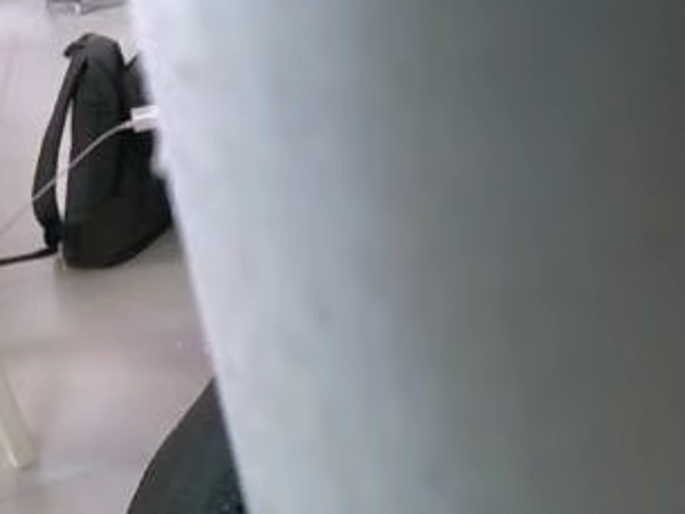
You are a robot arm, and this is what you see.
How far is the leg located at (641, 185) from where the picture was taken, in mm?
49
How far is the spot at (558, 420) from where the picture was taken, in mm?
56
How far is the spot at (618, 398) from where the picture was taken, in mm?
55
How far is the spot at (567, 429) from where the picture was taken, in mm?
57
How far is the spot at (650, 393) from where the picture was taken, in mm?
55
